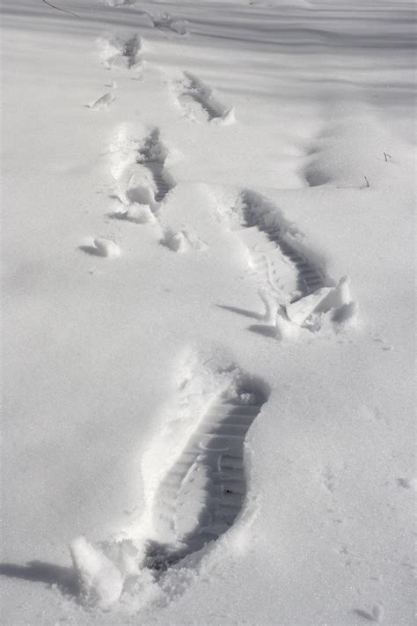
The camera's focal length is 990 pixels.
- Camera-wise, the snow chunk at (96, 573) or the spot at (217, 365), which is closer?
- the snow chunk at (96, 573)
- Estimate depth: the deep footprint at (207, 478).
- roughly 1211 mm
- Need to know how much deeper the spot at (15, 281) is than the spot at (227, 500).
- roughly 390 mm
